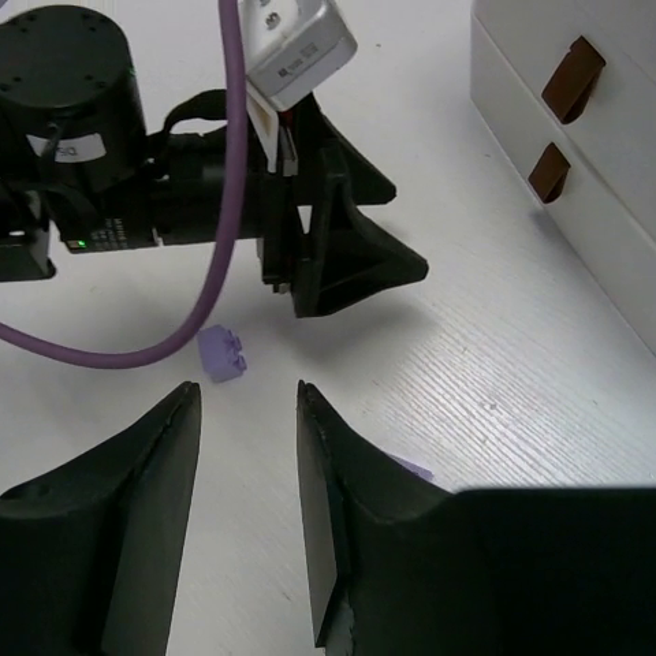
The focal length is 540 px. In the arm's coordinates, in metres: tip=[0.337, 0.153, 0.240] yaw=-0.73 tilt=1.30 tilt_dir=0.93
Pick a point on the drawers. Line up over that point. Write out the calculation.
Drawers: pixel (640, 205)
Spot straight below the gripper: (368, 491)
Gap right in the picture ≈ 0.154 m
Gap up in the picture ≈ 0.115 m
Picture right, in the arm's axes = (cos(yaw), sin(yaw)) = (cos(-0.73), sin(-0.73)) = (0.745, -0.667)
Picture up, in the arm's axes = (-sin(yaw), cos(yaw)) = (0.667, 0.745)
Move = gap right × picture right + gap up × picture up = 0.154 × (0.745, -0.667) + 0.115 × (0.667, 0.745) = (0.191, -0.017) m
Target = tip + move = (0.337, 0.153) + (0.191, -0.017) = (0.528, 0.136) m
Distance to move = √(0.191² + (-0.017)²) = 0.192 m
Lined up to begin with (within 0.02 m)? 0.192 ≥ 0.02, so no
